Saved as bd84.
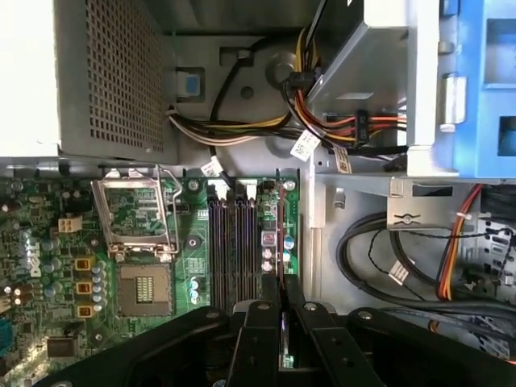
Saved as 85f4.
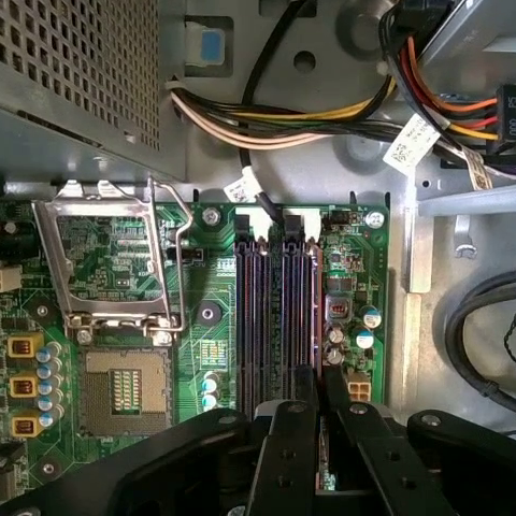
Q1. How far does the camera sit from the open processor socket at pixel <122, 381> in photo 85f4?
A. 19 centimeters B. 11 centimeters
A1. A

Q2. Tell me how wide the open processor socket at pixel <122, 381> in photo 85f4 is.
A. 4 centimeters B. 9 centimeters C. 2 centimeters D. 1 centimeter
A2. A

